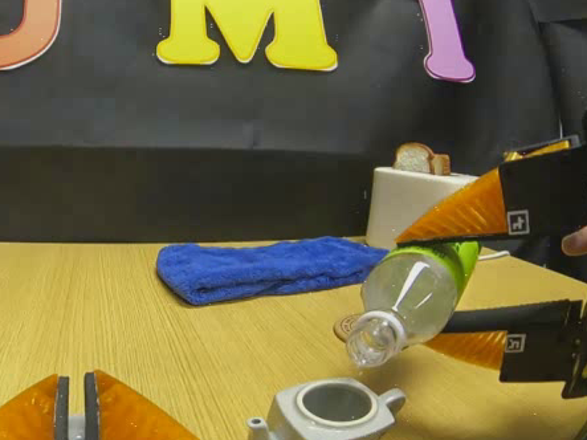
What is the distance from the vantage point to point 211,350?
0.362 m

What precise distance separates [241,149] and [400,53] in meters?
0.429

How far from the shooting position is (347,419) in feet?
0.693

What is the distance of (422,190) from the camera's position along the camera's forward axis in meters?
0.663

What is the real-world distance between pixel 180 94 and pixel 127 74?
9.7 cm

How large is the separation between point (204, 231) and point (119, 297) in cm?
29.4

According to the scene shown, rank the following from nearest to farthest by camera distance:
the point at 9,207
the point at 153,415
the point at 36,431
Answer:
the point at 36,431 → the point at 153,415 → the point at 9,207

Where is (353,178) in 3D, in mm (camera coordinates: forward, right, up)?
(818, 120, 86)

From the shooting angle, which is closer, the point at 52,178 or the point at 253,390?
the point at 253,390

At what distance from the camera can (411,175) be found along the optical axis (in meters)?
0.686

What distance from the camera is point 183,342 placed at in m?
0.369

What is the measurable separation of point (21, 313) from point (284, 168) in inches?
20.44

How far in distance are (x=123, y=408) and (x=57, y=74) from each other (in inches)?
25.85

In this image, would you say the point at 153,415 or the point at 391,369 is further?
the point at 391,369

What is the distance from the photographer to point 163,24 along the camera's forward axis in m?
0.639

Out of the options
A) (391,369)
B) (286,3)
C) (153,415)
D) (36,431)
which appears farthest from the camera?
(286,3)

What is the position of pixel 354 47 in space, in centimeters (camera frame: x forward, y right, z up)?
(77.8, 15.4, 36.3)

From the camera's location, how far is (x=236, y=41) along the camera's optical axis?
2.269ft

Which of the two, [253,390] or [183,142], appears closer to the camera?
[253,390]

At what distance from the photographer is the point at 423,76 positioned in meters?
0.843

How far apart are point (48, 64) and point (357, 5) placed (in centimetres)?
62.2

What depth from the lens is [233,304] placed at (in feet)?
1.566

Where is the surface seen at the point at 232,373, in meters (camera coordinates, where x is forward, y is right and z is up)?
(0.329, -0.039, -0.140)
